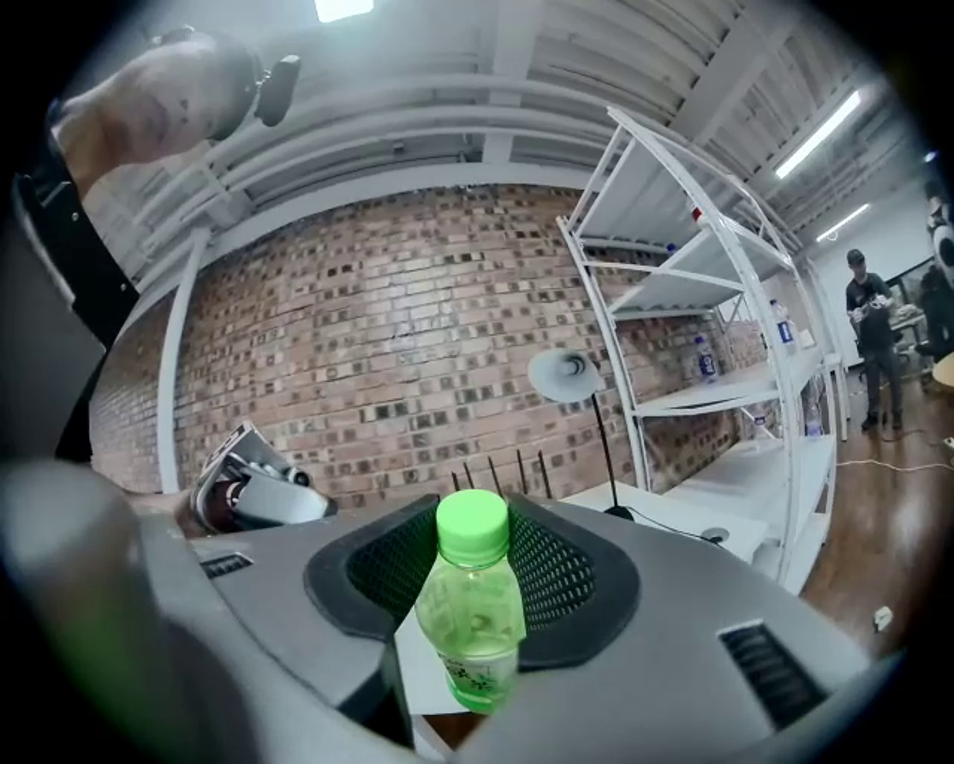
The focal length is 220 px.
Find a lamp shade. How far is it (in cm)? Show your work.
Pixel: (561, 375)
Endpoints: (564, 349), (564, 402)
Apparent size = 402 - 349 = 53 px
Physical size ~ 12.4 cm
Depth = focal length * physical size / apparent size = 220 * 12.4 / 53 = 51.5 cm
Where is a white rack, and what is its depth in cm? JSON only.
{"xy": [637, 214], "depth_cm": 81.3}
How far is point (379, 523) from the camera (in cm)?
7.2
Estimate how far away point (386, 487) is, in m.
0.77
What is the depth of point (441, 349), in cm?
88.3
